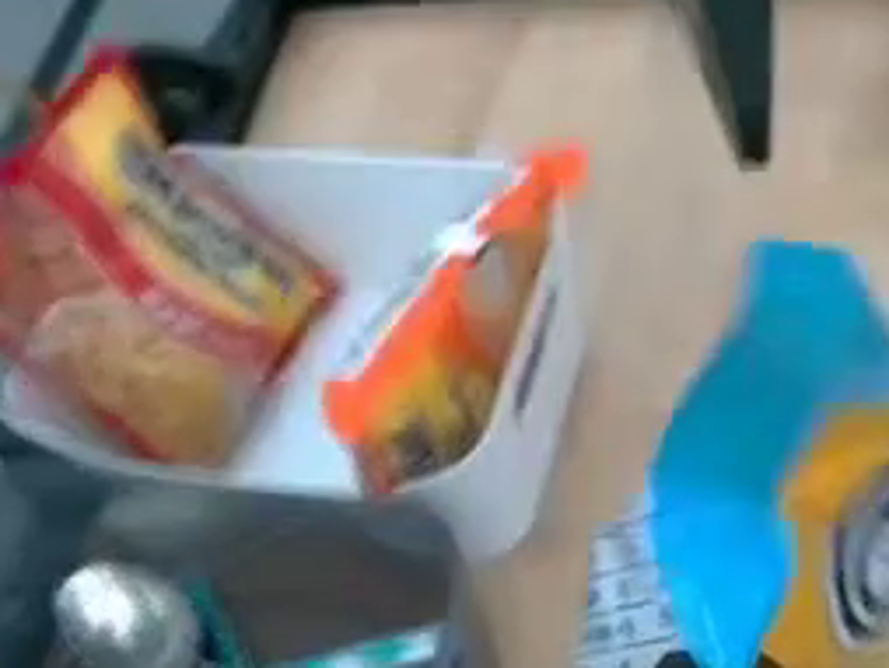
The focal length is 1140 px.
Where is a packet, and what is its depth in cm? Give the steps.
Position in the image: (117, 281)
Edges: (3, 166), (281, 361)
Apparent size = √((281 − 3)² + (361 − 166)²) = 340 px
Real size ≈ 12.5 cm
Distance = focal length × real size / apparent size = 1140 × 12.5 / 340 = 41.9 cm
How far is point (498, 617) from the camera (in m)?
0.427
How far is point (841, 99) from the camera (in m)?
0.518
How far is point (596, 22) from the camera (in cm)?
57.5
